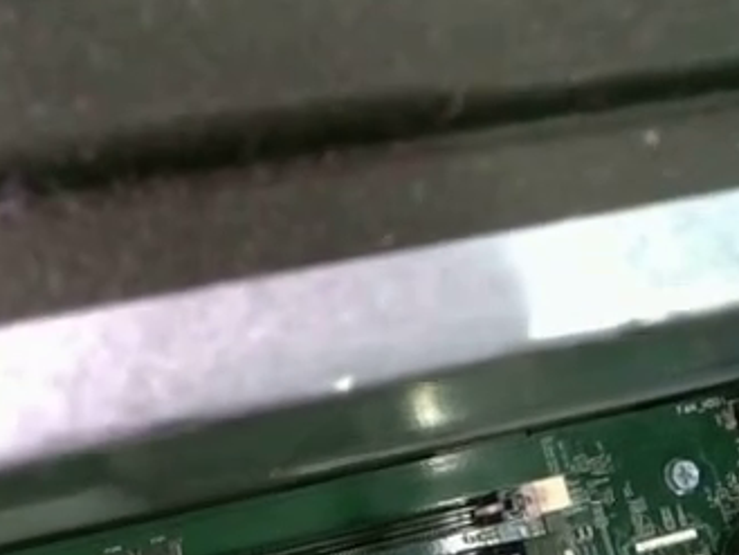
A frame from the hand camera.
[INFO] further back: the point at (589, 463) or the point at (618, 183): point at (589, 463)
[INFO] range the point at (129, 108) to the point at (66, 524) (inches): 5.9
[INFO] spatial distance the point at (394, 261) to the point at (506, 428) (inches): 6.2
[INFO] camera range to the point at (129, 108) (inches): 1.3
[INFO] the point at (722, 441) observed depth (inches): 8.1
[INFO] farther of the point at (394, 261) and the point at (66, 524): point at (66, 524)
